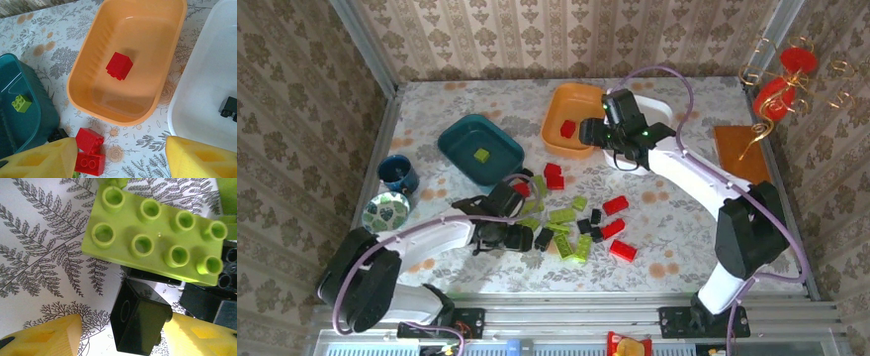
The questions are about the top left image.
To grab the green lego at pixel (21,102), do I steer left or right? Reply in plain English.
Going by the photo, left.
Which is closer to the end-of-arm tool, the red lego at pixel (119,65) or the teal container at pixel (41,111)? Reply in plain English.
Looks like the red lego.
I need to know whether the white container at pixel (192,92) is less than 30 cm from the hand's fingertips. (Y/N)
Y.
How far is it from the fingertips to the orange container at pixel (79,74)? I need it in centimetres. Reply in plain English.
My estimate: 20.5 cm.
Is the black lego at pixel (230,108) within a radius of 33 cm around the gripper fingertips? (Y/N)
Y.
